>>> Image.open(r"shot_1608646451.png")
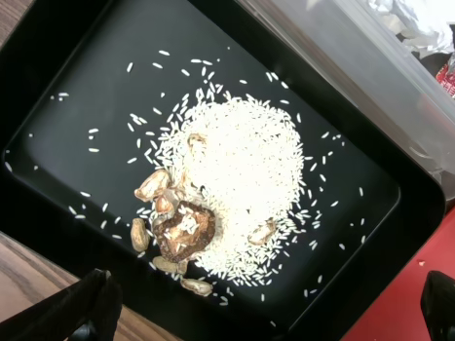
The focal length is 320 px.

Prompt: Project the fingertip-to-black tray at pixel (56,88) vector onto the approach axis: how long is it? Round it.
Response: ~14 cm

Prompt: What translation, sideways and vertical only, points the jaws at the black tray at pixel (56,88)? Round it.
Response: 14 cm to the left / 3 cm up

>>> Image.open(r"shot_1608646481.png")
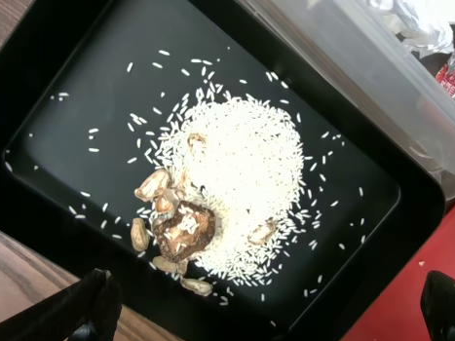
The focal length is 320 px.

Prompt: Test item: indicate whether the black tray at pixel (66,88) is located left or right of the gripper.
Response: left

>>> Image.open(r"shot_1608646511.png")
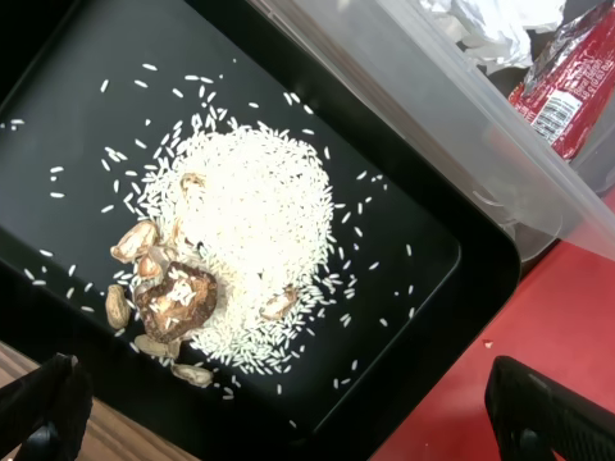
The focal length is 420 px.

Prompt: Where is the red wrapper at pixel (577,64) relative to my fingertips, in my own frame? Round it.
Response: 15 cm to the right / 6 cm up / 16 cm forward

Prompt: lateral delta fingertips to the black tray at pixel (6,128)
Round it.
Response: 14 cm to the left

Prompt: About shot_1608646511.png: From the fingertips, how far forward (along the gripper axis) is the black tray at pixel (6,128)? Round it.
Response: ~14 cm

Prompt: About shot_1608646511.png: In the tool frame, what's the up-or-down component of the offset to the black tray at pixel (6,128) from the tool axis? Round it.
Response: 3 cm up

